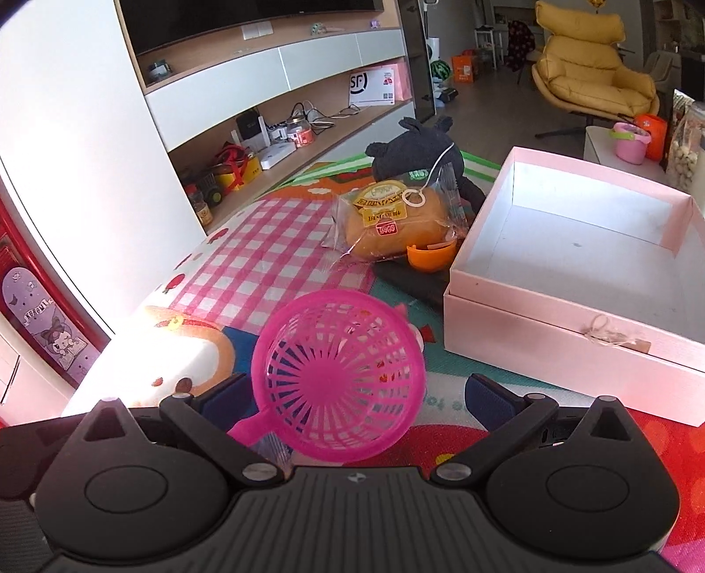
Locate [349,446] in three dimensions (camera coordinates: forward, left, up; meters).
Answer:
(0.122, 0.003, -0.059)

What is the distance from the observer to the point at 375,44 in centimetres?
142.6

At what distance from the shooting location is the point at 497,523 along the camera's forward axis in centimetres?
4.0

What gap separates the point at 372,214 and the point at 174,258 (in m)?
0.878

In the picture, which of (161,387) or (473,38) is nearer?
(161,387)

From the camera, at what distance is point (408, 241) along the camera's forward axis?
23.6 cm

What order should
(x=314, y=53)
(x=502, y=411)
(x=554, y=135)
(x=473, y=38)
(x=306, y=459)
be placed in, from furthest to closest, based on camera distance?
(x=473, y=38), (x=554, y=135), (x=314, y=53), (x=306, y=459), (x=502, y=411)

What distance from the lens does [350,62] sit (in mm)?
1323

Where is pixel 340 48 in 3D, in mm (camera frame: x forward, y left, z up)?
(1228, 75, 1180)

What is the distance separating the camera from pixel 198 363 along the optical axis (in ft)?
0.779

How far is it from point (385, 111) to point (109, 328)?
1734mm

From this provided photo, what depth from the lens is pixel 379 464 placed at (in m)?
0.164

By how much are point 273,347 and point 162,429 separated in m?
0.064

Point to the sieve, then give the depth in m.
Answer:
(339, 375), 0.133 m

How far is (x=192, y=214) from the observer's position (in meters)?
0.910

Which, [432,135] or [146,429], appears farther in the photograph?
[432,135]

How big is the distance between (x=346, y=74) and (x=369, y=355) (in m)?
2.153

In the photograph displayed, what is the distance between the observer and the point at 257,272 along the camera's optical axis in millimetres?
302
